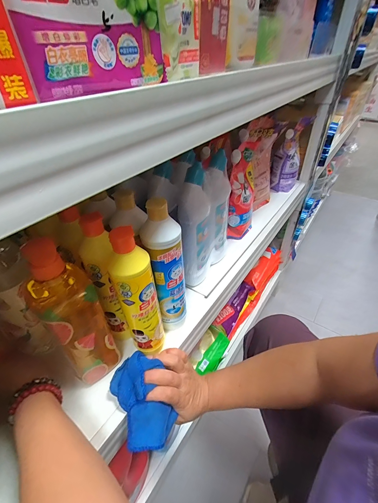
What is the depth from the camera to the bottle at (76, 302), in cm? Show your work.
Opposite edges: (25, 245), (112, 369)
Real size parallel to the image plane ≈ 20.5 cm
Size in pixels = sqrt((112 - 25)^2 + (369 - 245)^2) = 151 px
Focal length ≈ 250 px
Depth = focal length * real size / size in pixels = 250 * 20.5 / 151 = 33.9 cm
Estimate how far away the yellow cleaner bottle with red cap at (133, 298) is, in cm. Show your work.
Opposite edges: (121, 226), (147, 355)
Real size parallel to the image plane ≈ 18.5 cm
Size in pixels = sqrt((147 - 121)^2 + (355 - 226)^2) = 132 px
Depth = focal length * real size / size in pixels = 250 * 18.5 / 132 = 35.0 cm
